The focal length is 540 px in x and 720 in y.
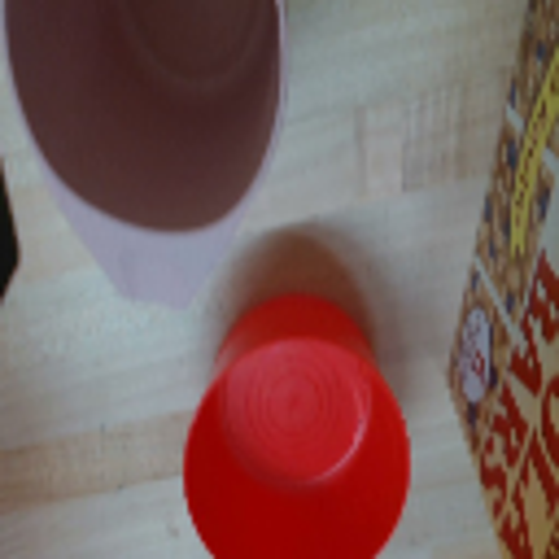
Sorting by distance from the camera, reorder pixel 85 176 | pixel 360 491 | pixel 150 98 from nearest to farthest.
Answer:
pixel 85 176, pixel 150 98, pixel 360 491

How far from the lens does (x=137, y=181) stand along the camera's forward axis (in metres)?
0.16

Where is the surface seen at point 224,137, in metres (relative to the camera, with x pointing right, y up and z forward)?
(-0.020, 0.037, 0.191)

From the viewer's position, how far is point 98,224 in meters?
0.15

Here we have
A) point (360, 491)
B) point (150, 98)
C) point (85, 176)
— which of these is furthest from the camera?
point (360, 491)

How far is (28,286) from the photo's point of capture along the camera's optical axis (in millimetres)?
257

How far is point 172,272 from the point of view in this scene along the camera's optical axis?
166mm

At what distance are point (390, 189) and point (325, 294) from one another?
0.160ft

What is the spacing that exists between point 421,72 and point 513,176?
0.05 meters

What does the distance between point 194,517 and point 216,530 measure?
0.02 m

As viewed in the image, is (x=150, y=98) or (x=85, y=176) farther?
(x=150, y=98)

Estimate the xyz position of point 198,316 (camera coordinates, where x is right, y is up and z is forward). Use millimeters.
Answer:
(-40, -14, 263)

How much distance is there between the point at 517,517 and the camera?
0.20m

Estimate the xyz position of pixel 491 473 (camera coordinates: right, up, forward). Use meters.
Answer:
(0.088, -0.061, 0.228)

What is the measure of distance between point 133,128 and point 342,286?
0.385 feet

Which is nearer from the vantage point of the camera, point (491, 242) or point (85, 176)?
point (85, 176)

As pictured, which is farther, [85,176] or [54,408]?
[54,408]

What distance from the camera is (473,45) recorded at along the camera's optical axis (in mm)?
221

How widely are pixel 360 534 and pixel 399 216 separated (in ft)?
0.40

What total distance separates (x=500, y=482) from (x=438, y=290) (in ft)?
0.23

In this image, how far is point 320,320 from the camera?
0.24 meters

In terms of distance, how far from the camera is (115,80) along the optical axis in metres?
0.19

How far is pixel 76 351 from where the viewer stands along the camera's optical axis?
270 millimetres
